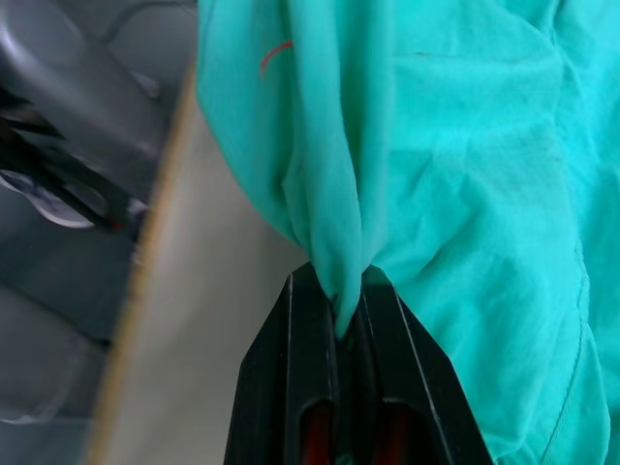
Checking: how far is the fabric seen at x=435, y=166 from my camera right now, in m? Around 0.111 meters
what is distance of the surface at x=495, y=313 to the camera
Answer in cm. Around 10.3 centimeters
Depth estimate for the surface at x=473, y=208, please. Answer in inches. Around 4.3 inches
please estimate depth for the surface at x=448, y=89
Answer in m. Around 0.112 meters
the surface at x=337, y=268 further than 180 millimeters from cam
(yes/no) No
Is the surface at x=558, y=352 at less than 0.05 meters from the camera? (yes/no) No
